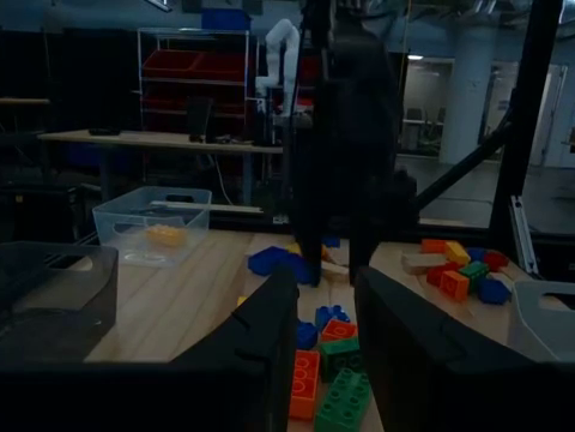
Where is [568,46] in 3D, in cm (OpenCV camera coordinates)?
(286.6, -172.9, 387.8)

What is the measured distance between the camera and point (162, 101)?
10.452 feet

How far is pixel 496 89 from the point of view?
4.039m

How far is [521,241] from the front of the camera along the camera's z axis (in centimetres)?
68.1

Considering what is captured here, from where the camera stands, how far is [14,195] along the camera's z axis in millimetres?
2280

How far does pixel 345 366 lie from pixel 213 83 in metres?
3.002

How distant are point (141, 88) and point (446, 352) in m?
3.522

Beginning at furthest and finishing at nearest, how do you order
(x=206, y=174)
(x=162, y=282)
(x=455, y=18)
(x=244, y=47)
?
1. (x=455, y=18)
2. (x=206, y=174)
3. (x=244, y=47)
4. (x=162, y=282)

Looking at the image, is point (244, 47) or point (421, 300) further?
point (244, 47)

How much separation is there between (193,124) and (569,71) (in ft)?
12.505

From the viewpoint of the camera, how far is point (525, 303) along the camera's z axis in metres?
0.412

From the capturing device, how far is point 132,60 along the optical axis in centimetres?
325.2

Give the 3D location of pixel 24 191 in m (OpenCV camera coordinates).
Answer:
(-1.529, -0.142, 2.269)

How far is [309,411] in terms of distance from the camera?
0.313 meters

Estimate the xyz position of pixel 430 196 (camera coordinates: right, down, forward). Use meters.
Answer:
(0.276, -0.038, 0.741)

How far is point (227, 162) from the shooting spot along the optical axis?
3446 mm

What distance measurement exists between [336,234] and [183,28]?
3.017m

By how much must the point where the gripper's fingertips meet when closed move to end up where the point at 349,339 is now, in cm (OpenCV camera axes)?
(4.9, 10.1, 27.2)

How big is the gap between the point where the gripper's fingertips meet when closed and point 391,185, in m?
0.286

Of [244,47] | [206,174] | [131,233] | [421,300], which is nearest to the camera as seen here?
[421,300]

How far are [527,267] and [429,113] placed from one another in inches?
148.55

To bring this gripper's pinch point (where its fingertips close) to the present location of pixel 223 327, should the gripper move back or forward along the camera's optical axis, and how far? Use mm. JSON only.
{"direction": "back", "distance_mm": 39}

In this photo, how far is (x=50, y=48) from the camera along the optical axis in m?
3.308

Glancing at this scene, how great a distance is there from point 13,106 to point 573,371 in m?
4.068

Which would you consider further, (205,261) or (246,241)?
(246,241)

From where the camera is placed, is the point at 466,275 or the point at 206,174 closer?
the point at 466,275

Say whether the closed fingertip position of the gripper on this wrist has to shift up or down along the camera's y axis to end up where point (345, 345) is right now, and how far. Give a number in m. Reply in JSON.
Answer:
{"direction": "down", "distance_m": 0.104}
